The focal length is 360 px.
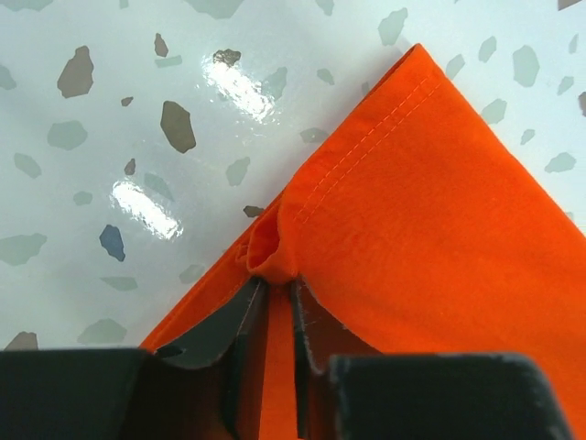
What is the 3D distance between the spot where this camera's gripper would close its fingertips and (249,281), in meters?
0.020

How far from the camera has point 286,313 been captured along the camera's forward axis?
0.161 metres

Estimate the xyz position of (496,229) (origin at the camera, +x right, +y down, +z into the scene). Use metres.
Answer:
(0.093, 0.003, 0.166)

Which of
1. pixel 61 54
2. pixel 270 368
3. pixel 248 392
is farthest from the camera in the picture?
pixel 270 368

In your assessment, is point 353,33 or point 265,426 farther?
point 265,426

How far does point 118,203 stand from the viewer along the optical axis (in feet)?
0.485

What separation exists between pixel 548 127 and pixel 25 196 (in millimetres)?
231

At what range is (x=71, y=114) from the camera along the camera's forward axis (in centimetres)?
14.1

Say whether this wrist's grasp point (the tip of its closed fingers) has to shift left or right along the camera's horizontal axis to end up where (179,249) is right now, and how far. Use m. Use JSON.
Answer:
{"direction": "left", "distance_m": 0.043}

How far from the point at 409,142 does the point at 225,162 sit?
0.263ft

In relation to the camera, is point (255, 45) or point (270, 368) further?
point (270, 368)

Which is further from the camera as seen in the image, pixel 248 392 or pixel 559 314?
pixel 559 314

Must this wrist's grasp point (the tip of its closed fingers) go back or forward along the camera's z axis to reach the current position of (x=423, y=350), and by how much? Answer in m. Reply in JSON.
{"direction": "forward", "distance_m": 0.024}

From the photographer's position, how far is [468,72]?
0.513ft

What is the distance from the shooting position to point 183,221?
152mm

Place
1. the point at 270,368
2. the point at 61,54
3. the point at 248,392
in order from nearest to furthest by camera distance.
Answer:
1. the point at 248,392
2. the point at 61,54
3. the point at 270,368

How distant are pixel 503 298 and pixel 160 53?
0.620 ft

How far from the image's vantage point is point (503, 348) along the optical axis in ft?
0.582

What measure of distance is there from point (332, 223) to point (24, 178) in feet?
0.420

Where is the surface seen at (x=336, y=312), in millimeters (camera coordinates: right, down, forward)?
(17, 40, 162)

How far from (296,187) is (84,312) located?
0.106 metres

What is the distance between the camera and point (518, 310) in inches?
6.87

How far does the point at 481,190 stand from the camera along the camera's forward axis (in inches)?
6.40

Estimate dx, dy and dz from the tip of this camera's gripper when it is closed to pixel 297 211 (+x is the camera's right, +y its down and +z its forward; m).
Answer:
(0.007, -0.029, 0.006)

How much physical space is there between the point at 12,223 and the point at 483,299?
0.212m

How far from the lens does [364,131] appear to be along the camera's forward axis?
0.153 metres

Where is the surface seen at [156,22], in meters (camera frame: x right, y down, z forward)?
(-0.056, -0.079, 0.139)
